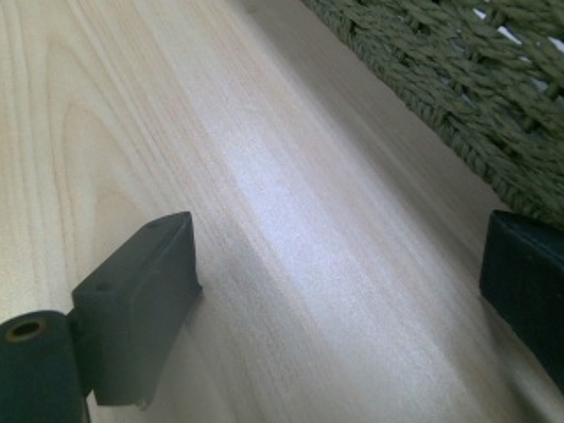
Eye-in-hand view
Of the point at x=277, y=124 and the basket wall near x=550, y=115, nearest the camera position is the basket wall near x=550, y=115.
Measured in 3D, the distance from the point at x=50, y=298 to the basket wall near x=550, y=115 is 13.4 centimeters.
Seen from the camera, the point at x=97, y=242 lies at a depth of 11.3 centimeters.
